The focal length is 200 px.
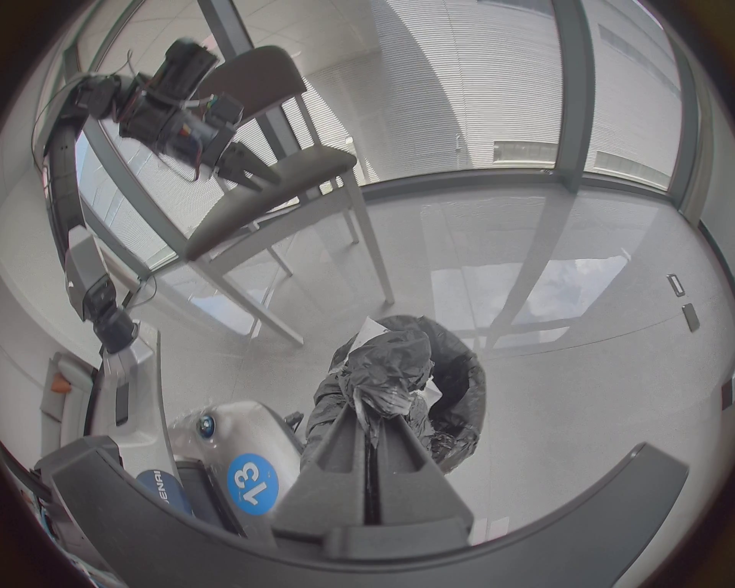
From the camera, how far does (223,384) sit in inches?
23.31

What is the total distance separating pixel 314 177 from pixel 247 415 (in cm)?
42.0

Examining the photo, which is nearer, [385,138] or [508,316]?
[508,316]

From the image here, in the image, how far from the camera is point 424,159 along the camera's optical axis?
0.890m

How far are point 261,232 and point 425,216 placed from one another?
0.725 meters

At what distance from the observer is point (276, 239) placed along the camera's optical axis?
354 millimetres

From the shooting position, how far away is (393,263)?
0.725m

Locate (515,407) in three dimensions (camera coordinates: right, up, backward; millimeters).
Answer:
(345, -264, -354)

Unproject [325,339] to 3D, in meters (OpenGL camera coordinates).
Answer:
(-0.136, -0.143, -0.613)

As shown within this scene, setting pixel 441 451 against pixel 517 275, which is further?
pixel 517 275

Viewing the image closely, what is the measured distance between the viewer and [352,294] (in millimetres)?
691

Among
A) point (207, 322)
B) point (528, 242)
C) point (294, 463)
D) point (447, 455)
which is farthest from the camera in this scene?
point (207, 322)

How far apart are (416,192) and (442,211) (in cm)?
22.2

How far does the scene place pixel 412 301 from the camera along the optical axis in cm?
61.1

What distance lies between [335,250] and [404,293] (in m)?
0.396

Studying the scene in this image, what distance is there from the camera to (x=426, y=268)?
66.9 centimetres

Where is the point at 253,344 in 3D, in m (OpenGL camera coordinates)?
(-0.434, -0.187, -0.671)

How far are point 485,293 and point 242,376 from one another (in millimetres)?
857

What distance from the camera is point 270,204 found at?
11.22 inches

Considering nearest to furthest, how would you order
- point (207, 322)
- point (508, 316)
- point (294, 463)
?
point (294, 463) < point (508, 316) < point (207, 322)

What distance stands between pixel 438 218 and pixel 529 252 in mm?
400

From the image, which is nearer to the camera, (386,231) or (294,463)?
(294,463)

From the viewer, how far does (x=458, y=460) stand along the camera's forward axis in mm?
187
